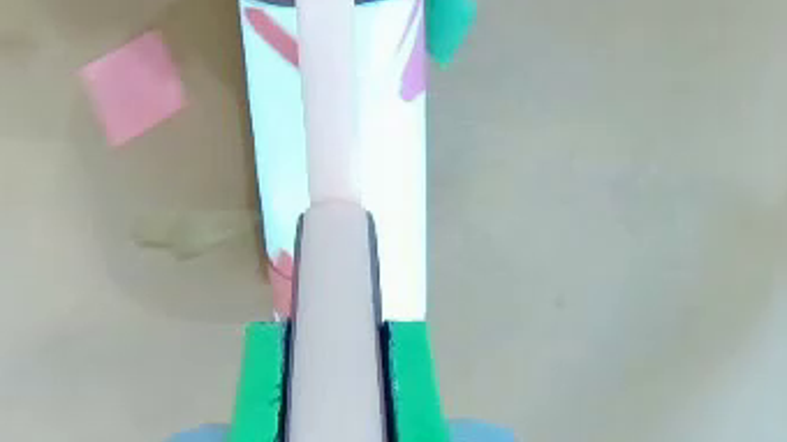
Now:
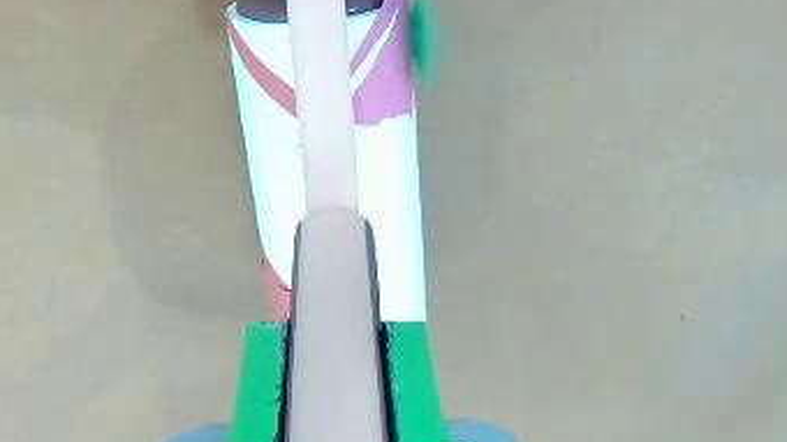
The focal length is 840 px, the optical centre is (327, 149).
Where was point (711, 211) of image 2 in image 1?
[585, 191]
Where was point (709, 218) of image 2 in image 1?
[583, 198]
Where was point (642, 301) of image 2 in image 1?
[519, 288]
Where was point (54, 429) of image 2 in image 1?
out of view
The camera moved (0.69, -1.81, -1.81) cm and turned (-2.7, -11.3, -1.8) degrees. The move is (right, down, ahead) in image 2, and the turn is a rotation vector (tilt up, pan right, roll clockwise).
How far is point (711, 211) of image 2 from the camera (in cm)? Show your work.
Match in image 1: (585, 191)
Lens distortion: too large to triangulate
Depth by eye: about 29.8 cm
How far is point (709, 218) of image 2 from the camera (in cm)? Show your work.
Match in image 1: (583, 198)
Lens distortion: too large to triangulate
Depth by eye: about 29.9 cm
